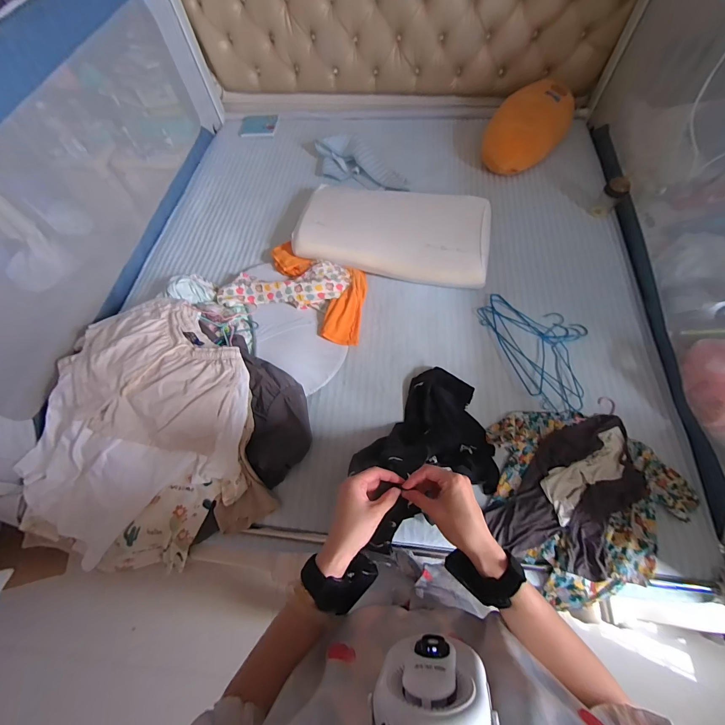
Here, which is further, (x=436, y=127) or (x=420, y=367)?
(x=436, y=127)

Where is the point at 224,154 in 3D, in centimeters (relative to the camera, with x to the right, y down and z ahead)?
(-62.7, -94.0, 148.8)

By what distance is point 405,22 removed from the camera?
1.309 metres

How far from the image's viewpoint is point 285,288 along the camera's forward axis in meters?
1.044

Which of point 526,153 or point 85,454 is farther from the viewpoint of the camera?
point 526,153

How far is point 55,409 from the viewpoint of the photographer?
0.897 metres

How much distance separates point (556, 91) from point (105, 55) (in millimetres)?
1834

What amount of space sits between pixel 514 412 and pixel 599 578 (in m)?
0.399

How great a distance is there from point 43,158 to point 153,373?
1404mm

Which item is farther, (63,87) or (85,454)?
(63,87)

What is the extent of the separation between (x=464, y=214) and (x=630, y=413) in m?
0.790

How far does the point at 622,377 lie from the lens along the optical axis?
0.960 m

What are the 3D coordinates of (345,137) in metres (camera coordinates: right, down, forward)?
(-0.070, -0.943, 1.379)

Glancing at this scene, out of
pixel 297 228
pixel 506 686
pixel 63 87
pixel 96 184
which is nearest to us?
pixel 506 686

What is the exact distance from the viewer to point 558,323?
3.434 ft

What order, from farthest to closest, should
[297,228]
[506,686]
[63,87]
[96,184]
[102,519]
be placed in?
[96,184]
[63,87]
[297,228]
[102,519]
[506,686]

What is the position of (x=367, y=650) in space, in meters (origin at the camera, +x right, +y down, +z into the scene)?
(0.005, 0.297, 0.338)

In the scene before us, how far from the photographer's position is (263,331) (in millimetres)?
1007

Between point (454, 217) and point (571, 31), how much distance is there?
2.989 feet

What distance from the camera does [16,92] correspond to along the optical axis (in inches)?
32.38

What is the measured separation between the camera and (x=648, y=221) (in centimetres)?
123.9

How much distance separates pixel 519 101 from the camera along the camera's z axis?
1.197 metres

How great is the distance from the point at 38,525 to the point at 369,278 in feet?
3.817
